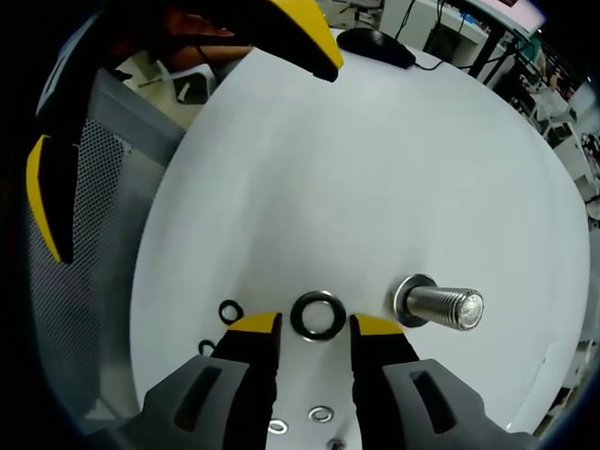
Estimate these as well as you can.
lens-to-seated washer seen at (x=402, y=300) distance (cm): 10
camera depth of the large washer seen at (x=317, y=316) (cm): 12
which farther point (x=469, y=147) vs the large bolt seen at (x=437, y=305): point (x=469, y=147)
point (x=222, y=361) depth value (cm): 6
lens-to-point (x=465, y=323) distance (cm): 5
